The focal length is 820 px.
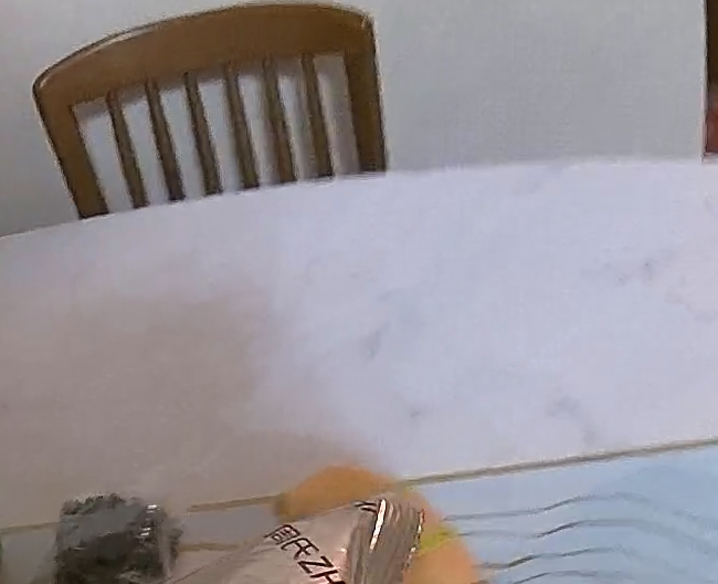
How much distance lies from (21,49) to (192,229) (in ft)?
2.504

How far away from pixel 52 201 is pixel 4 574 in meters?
1.030

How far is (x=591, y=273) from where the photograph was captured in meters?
0.431

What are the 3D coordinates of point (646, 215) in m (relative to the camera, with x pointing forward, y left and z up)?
(0.482, -0.174, 0.052)

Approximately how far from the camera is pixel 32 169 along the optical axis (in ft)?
3.943

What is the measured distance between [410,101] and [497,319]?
867mm

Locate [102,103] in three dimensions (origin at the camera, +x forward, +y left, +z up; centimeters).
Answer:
(106.8, 33.4, 26.5)

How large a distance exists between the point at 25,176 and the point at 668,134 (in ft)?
3.311

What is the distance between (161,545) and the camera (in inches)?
11.16

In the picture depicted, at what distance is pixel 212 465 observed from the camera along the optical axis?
1.099ft

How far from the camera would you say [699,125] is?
1265 millimetres

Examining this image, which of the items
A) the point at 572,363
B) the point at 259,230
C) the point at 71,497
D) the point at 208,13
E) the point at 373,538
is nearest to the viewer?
the point at 373,538

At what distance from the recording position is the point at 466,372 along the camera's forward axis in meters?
0.369

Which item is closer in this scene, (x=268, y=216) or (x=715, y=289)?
(x=715, y=289)

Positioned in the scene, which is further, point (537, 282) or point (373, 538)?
point (537, 282)

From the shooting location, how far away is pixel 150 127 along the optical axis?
109.8 cm

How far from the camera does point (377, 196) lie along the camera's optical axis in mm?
533
